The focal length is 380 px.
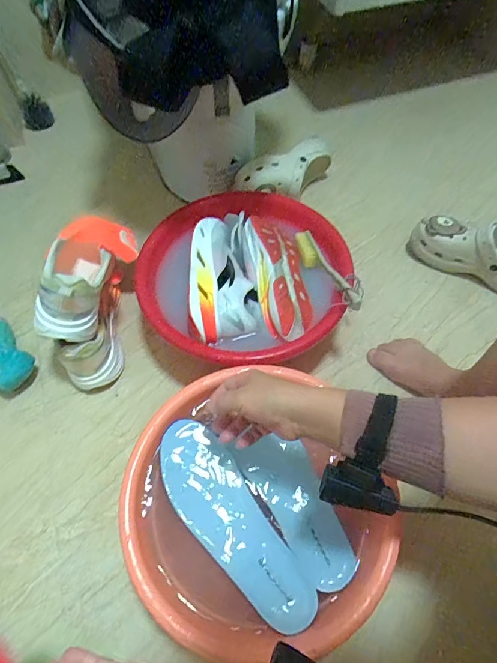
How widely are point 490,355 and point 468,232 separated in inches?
12.14

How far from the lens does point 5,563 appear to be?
1.817 feet

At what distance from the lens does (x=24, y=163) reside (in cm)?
101.4

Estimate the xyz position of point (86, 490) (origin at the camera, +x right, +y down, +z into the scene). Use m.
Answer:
(-0.257, 0.253, 0.609)

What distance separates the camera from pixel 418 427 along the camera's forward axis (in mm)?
343

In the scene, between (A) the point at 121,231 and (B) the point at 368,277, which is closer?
(A) the point at 121,231

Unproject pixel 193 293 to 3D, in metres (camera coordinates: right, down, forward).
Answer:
(-0.088, -0.060, 0.617)

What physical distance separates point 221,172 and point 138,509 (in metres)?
0.669

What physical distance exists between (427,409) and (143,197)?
0.854 meters

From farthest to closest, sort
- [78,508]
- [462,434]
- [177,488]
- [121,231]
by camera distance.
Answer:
[121,231] > [78,508] > [177,488] > [462,434]

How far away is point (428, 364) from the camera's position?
25.41 inches

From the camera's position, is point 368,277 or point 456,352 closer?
point 456,352

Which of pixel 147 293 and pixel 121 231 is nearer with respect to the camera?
pixel 147 293

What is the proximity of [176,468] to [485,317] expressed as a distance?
2.083 ft

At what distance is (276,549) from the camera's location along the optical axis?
49.1 cm

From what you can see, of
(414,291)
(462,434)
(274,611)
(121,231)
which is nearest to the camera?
(462,434)

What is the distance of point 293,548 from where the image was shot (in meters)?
0.492

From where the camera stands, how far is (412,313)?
766mm

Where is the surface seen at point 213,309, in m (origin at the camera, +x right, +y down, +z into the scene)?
(-0.055, -0.035, 0.617)

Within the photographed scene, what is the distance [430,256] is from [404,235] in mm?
92

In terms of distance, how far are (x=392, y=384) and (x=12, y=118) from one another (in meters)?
1.137

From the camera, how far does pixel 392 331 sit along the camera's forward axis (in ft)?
2.446

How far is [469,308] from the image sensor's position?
0.758 m
